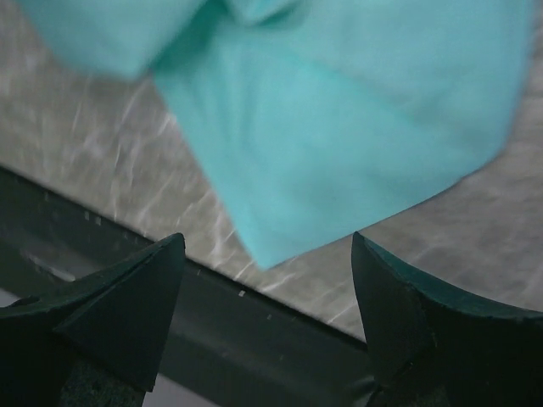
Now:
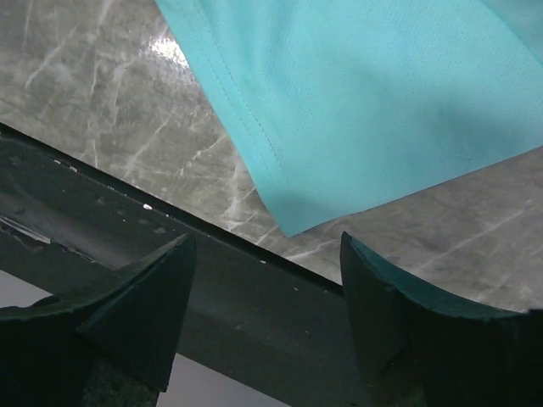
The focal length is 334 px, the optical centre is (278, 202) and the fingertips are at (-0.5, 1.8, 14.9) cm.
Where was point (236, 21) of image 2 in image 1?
[217, 113]
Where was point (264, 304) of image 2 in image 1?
[243, 333]
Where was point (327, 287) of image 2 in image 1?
[293, 315]
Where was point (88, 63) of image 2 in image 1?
[114, 143]
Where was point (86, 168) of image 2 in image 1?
[107, 220]
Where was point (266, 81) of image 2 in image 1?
[239, 153]
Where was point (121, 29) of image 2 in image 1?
[138, 121]
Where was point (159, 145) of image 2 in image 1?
[161, 201]
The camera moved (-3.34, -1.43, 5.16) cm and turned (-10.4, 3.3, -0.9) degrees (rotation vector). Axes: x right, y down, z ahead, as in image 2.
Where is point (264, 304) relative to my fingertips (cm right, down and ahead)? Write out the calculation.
Match in image 1: (243, 333)
Lens distortion: small
Corrected for the turn = (243, 333) rotated by (10.4, -3.3, 0.9) degrees = (224, 267)
Shift in x = 224 - 264 = -40 px
Pixels from centre = 224 - 278 = -54 px
Depth = (focal length × move right - pixels from centre × move ahead) / shift = (334 × (-3.34) - (-54) × 5.16) / (-40) = (-1115.56 - (-278.64)) / (-40) = -836.92 / (-40) = 20.9 cm
Right of the camera = (x - centre x) × depth / focal length = (264 - 278) × 20.9 / 334 = -0.9 cm
Down from the camera = (y - centre y) × depth / focal length = (304 - 202) × 20.9 / 334 = 6.4 cm
From the fingertips = (right, down, depth) - fingertips = (-0.9, 6.4, 20.9) - (-0.5, 1.8, 14.9) = (-0.4, 4.6, 6.0) cm
Is that point where the fingertips would close? no
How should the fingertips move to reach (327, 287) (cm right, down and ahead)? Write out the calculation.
Match in image 1: (293, 315)
Lens distortion: small
Corrected for the turn = (293, 315) rotated by (10.4, -3.3, 0.9) degrees = (272, 251)
Shift in x = 272 - 327 = -55 px
Pixels from centre = 272 - 278 = -6 px
Depth = (focal length × move right - pixels from centre × move ahead) / shift = (334 × (-3.34) - (-6) × 5.16) / (-55) = (-1115.56 - (-30.96)) / (-55) = -1084.6 / (-55) = 19.7 cm
Right of the camera = (x - centre x) × depth / focal length = (327 - 278) × 19.7 / 334 = 2.9 cm
Down from the camera = (y - centre y) × depth / focal length = (287 - 202) × 19.7 / 334 = 5.0 cm
From the fingertips = (right, down, depth) - fingertips = (2.9, 5.0, 19.7) - (-0.5, 1.8, 14.9) = (3.4, 3.2, 4.8) cm
Is that point where the fingertips would close? no
